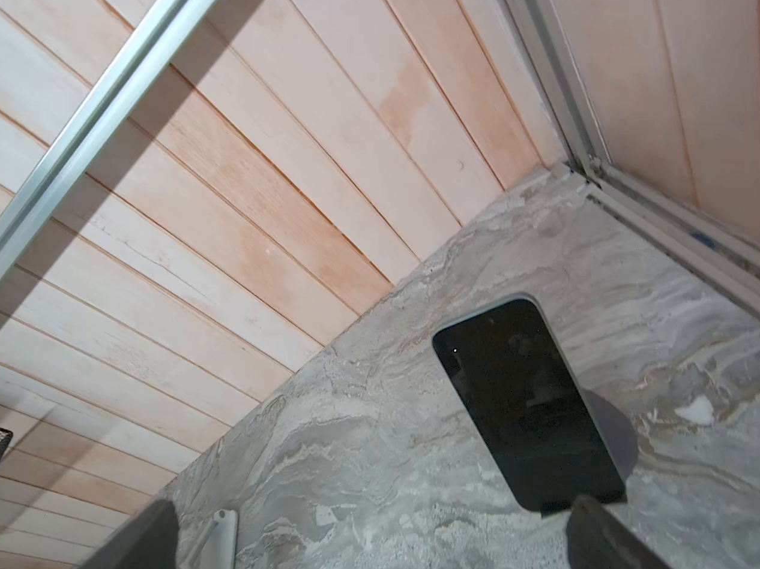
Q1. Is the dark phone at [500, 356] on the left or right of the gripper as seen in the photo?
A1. right

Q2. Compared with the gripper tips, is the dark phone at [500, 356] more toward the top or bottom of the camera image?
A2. top

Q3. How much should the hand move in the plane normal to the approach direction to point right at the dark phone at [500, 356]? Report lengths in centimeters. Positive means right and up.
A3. (8.5, -6.1)

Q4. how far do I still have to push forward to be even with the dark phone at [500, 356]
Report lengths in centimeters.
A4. 14.6

